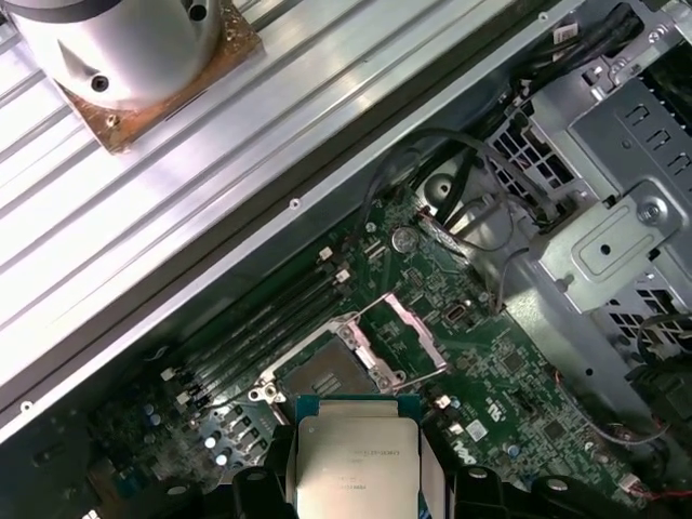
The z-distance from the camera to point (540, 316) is 13 in.
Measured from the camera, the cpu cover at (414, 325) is 11 in away.
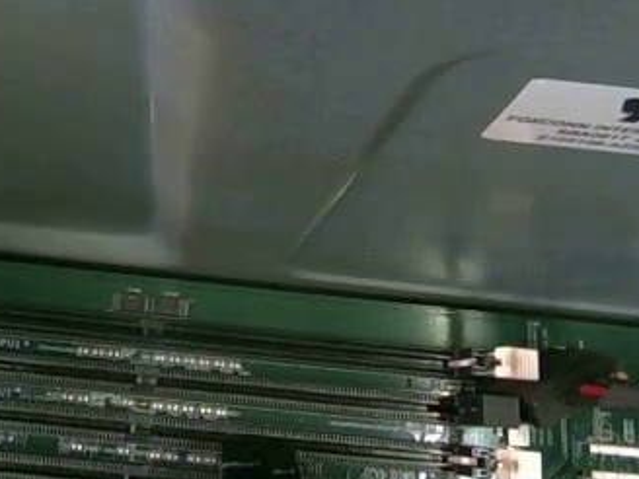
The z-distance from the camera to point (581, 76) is 3 in.
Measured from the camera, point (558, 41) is 3 in away.
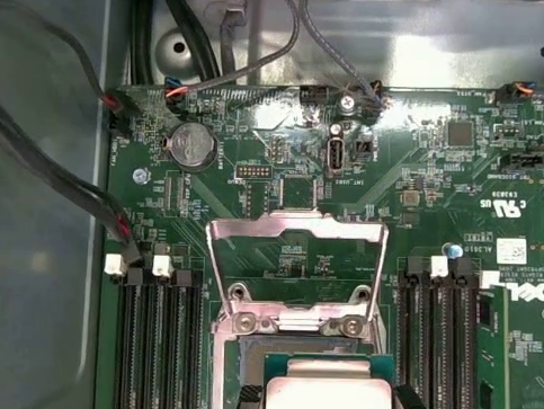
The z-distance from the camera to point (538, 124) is 8 in.
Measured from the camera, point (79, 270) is 8 in away.
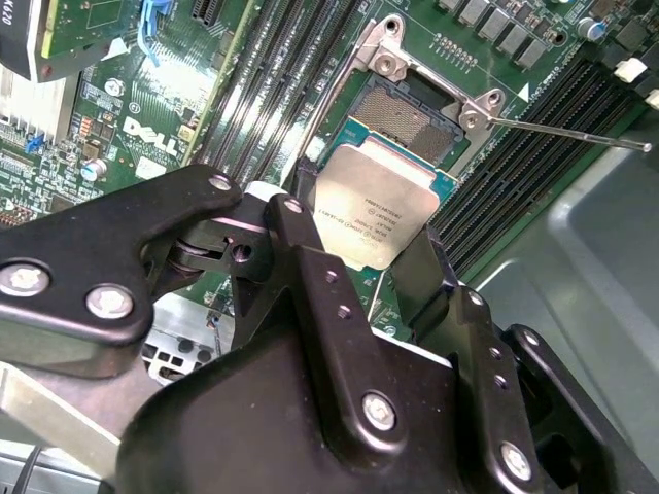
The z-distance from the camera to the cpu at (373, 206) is 6 in.
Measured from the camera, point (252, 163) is 8 in away.
